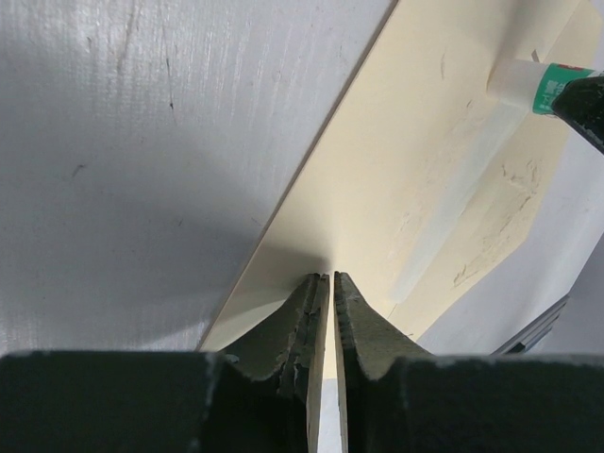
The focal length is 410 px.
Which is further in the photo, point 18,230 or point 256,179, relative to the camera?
point 256,179

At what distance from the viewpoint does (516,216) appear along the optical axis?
0.272 meters

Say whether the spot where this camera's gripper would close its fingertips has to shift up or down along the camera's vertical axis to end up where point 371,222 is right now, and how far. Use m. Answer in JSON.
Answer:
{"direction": "up", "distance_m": 0.023}

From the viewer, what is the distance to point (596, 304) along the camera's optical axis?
63.5 cm

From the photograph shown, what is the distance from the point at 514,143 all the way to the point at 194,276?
0.189 metres

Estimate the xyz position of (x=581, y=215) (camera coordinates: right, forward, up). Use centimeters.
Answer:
(30.9, 42.7, 1.2)

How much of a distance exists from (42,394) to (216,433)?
1.4 centimetres

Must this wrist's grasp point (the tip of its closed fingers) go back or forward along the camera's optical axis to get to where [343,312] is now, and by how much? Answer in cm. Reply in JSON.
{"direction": "back", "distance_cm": 4.6}

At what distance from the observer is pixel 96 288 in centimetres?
11.5

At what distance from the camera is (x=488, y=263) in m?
0.274

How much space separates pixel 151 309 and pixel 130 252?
0.022m

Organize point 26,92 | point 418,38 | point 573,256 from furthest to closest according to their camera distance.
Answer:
point 573,256 → point 418,38 → point 26,92

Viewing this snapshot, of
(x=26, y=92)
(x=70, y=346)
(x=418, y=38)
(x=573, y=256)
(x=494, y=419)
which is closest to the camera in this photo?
(x=494, y=419)

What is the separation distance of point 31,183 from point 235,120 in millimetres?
50

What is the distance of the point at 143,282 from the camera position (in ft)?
0.402

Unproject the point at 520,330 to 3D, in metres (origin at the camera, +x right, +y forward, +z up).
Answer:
(0.291, 0.520, -0.138)

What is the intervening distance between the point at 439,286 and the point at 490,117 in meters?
0.107

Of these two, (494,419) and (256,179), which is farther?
(256,179)

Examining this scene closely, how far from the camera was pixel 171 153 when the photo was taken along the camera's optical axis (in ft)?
0.360

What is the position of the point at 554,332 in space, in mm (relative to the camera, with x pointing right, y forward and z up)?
(452, 692, -189)

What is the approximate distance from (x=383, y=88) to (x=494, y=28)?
64 millimetres

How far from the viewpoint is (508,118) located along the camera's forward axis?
20.6 cm

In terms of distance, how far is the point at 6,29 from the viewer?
0.262 feet

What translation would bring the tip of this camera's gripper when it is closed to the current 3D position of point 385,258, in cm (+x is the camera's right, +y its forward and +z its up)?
(2.8, 4.8, 0.6)

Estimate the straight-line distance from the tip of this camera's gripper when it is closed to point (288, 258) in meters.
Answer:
0.021

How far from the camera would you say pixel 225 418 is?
3.6cm
